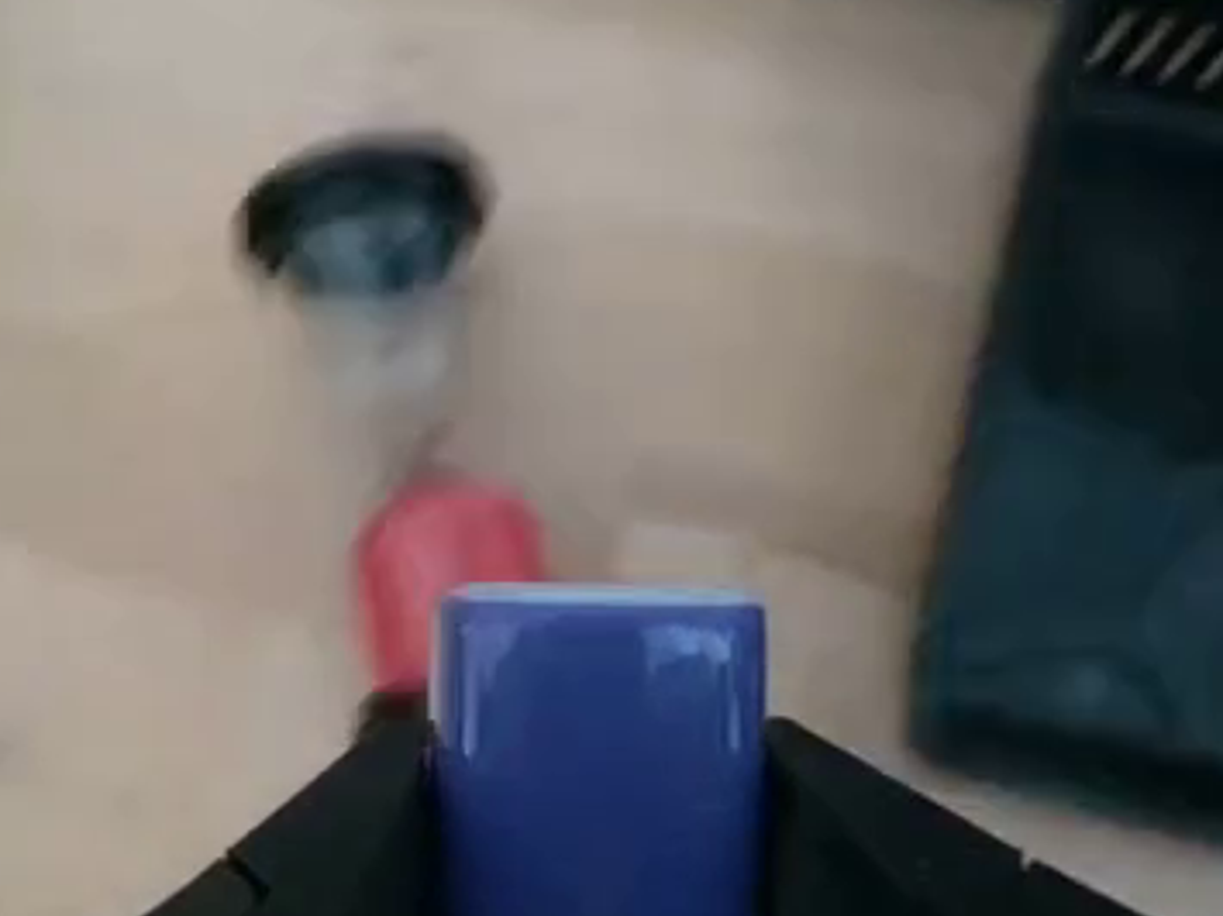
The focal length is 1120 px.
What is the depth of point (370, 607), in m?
0.19
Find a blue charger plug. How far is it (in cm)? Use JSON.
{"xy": [597, 776], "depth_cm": 9.3}
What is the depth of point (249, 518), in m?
0.22
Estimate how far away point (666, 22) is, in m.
0.23
